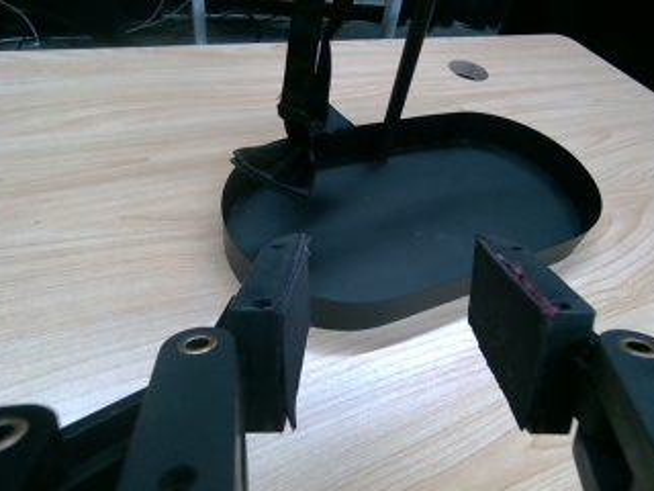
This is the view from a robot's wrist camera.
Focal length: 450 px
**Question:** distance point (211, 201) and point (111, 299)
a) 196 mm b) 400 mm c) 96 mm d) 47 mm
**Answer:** c

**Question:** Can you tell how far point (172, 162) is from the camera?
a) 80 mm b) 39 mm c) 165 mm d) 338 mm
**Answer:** d

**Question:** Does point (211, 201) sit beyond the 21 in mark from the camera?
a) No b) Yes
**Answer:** a

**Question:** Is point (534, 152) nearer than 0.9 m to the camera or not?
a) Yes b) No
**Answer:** a

